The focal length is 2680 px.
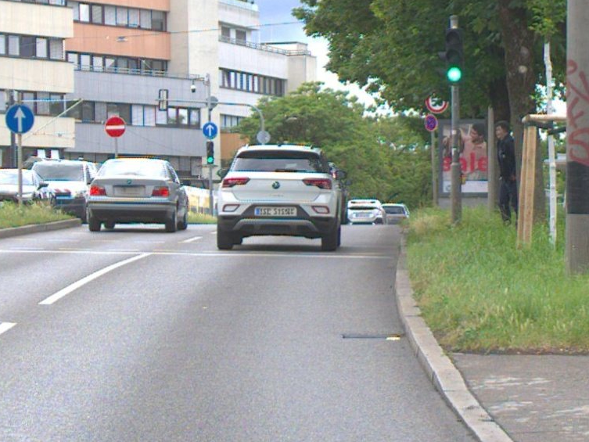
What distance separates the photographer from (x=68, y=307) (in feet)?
79.6

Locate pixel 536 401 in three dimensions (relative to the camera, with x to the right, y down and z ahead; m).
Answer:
(1.40, 1.04, 15.69)

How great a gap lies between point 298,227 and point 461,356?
20176 mm

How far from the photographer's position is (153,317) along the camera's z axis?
23.0 meters

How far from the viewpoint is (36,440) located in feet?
44.2

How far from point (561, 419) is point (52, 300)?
11.7 m

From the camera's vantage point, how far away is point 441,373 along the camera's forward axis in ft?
59.4

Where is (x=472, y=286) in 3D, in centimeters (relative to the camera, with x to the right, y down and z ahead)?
(158, 58, 2402)

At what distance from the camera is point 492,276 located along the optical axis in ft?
80.8

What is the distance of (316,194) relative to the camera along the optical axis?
38.6m

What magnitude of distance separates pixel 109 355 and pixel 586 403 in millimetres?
4378

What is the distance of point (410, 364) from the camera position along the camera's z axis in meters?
19.0

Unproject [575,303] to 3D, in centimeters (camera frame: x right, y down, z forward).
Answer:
(202, 59, 1951)

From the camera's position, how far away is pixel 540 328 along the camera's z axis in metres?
18.9

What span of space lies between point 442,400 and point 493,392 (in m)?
0.32

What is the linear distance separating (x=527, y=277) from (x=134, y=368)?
23.0 ft

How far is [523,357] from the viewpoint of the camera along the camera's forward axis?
18.3 meters
